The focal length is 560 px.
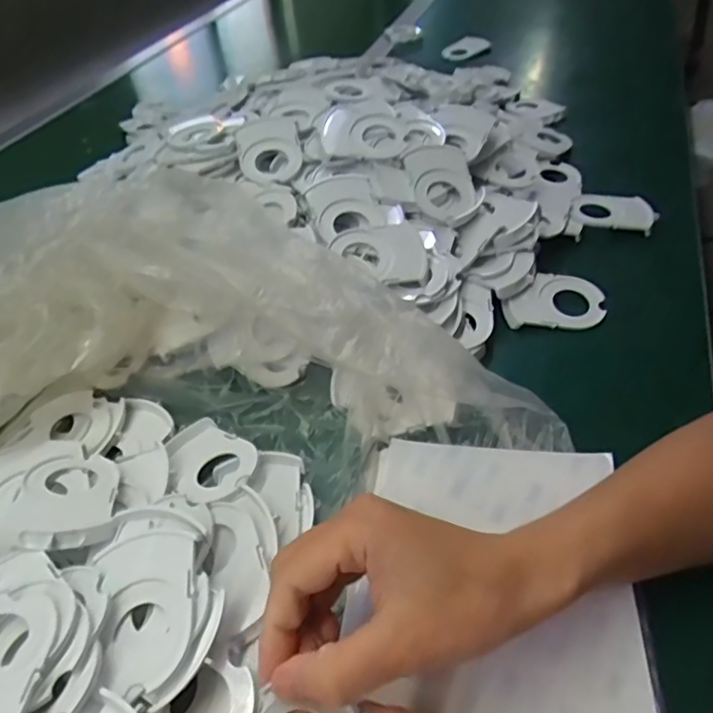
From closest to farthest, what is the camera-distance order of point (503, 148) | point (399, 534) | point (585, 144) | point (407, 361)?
1. point (399, 534)
2. point (407, 361)
3. point (503, 148)
4. point (585, 144)

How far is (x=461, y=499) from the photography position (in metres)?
0.34

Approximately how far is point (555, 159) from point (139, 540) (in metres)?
0.56

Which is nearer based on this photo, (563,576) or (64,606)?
(563,576)

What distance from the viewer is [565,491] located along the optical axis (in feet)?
1.09

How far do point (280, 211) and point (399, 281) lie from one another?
0.381ft

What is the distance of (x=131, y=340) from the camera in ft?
1.36

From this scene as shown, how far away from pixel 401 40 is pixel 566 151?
0.47 meters

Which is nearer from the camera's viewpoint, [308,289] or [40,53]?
[308,289]

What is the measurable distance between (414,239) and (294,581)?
0.29 metres

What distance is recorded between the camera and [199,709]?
0.911 ft

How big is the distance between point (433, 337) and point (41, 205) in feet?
0.93

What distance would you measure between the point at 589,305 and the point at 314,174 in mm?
255

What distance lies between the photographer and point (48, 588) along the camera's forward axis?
0.28 metres

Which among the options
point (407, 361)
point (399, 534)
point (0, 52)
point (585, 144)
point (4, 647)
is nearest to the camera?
point (399, 534)

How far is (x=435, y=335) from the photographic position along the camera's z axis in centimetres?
37.6

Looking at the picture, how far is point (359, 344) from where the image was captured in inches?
14.66

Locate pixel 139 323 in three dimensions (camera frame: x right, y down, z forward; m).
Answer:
(-0.162, -0.025, 0.419)

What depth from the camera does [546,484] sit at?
1.108 ft

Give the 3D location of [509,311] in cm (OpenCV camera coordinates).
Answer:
(12.2, -3.6, 45.0)

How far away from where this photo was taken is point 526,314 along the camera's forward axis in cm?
44.7

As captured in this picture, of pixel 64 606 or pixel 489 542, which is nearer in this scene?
pixel 489 542

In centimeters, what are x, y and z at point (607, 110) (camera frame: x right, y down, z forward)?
(30.1, -29.5, 67.5)
